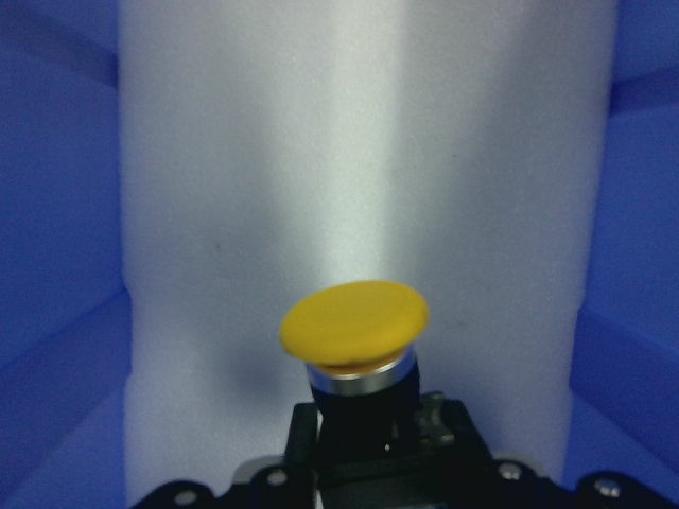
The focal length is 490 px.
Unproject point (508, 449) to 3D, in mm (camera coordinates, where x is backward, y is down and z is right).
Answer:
(-202, 80, 69)

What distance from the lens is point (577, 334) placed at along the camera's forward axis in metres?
0.19

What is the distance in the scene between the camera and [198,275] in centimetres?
18.6

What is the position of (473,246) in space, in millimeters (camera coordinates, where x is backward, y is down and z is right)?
(-189, -3, 50)

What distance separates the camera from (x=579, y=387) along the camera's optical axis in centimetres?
19.1

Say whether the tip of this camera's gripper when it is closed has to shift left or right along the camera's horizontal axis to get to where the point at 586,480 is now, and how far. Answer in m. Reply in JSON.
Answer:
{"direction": "right", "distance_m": 0.040}

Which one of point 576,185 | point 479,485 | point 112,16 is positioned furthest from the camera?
point 576,185

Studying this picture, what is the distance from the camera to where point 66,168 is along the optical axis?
0.469 feet

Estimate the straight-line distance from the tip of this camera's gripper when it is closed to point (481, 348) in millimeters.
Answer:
59

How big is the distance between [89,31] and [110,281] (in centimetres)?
8.2

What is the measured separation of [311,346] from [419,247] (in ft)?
0.24

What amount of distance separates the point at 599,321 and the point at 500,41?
0.11 meters

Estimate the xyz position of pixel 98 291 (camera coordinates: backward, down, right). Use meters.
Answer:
(-0.166, 0.012, -0.082)

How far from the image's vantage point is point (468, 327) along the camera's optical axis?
193 millimetres

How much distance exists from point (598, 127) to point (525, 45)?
0.04 metres

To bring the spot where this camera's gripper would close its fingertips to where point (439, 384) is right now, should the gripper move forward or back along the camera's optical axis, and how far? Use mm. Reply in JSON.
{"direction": "forward", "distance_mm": 37}

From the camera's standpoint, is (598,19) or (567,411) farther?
(567,411)

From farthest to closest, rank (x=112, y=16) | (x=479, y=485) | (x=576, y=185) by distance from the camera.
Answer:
1. (x=576, y=185)
2. (x=112, y=16)
3. (x=479, y=485)

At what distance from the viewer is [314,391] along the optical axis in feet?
0.45

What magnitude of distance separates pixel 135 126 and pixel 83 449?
111 mm

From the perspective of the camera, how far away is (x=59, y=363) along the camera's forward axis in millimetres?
142

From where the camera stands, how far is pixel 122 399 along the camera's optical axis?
0.626 feet

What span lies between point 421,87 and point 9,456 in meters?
0.17

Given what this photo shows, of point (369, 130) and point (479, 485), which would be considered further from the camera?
point (369, 130)

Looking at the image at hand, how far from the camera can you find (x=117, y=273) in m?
0.18

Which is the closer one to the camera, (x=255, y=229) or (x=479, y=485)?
(x=479, y=485)

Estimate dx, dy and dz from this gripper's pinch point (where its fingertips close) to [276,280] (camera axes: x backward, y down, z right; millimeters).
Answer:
(-28, -48, -37)
